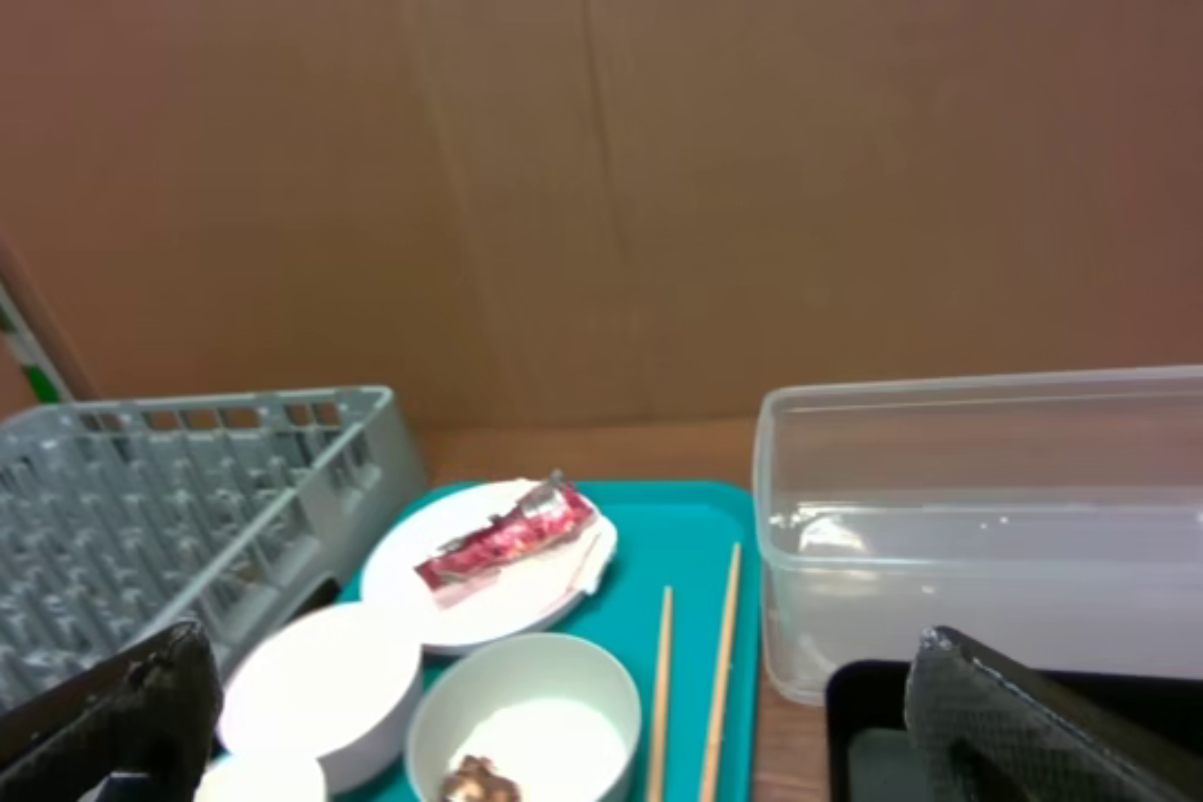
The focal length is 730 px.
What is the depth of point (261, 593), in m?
0.49
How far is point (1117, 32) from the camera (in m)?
0.48
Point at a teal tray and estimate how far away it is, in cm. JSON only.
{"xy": [682, 520], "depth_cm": 56.7}
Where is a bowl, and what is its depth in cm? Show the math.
Location: (533, 705)
Endpoints: (415, 717), (640, 717)
Size in pixels = 640 - 415 = 225 px
True size: about 11.9 cm
Depth = focal length * true size / size in pixels = 730 * 11.9 / 225 = 38.6 cm
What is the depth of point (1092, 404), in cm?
45.7
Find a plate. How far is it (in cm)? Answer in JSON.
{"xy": [509, 609], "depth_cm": 50.9}
